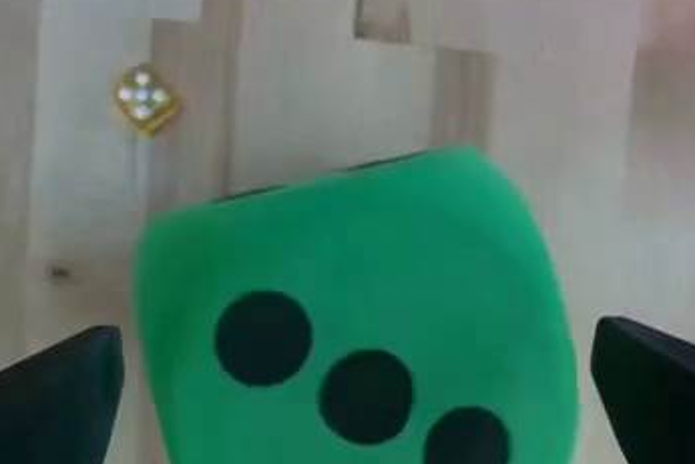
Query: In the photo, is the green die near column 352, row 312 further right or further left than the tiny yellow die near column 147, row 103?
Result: Right.
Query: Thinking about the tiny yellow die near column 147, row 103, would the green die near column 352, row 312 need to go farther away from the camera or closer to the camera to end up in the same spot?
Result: Farther.
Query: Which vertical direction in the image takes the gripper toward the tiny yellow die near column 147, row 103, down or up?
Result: Up.
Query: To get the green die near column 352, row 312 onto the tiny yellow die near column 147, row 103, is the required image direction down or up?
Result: Up.
